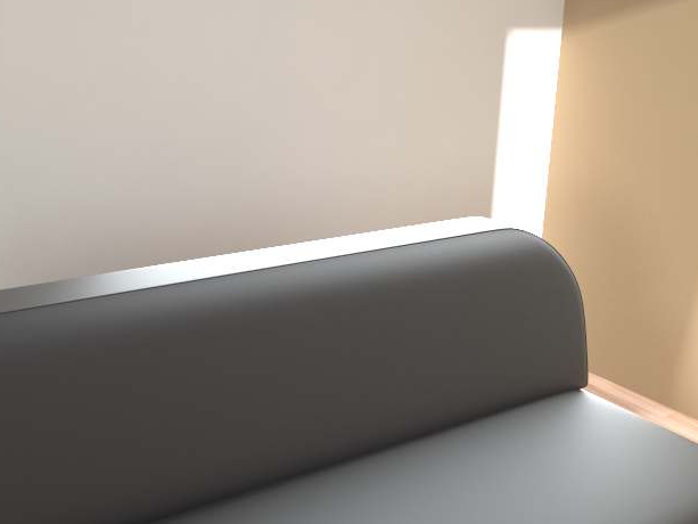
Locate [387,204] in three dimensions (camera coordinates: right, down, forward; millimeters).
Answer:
(133, -199, 3441)

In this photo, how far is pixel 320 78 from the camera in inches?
123

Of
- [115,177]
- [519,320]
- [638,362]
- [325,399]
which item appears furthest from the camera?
[638,362]

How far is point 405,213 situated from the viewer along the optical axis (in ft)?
11.5

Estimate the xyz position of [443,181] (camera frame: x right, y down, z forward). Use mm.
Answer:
(338, -288, 3572)

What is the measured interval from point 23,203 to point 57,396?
3.33 feet

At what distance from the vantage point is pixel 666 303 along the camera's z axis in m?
3.54

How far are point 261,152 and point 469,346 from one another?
1.06 m

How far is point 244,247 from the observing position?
3131 mm

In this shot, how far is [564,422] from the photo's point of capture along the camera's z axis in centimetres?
235

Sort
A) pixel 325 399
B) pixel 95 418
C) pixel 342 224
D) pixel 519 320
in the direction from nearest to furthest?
pixel 95 418
pixel 325 399
pixel 519 320
pixel 342 224

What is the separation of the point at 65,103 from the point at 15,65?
17 centimetres

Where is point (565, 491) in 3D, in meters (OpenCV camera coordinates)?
(0.44, 0.46, 2.05)

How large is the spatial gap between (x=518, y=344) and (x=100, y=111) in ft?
4.21

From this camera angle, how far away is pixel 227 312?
2038 mm

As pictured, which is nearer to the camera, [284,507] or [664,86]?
[284,507]

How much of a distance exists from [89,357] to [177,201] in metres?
1.15

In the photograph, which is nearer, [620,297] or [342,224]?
[342,224]

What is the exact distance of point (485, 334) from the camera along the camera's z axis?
2.39 meters

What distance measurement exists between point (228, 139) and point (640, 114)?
149cm

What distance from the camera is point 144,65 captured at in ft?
9.08

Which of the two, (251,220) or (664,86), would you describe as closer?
(251,220)

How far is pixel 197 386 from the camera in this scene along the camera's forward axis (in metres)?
1.95
